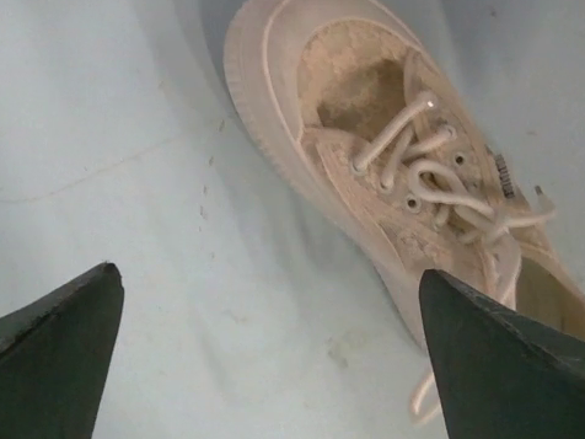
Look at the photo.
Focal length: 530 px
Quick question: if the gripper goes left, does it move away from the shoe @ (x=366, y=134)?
yes
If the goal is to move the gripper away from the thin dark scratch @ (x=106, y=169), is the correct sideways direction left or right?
right
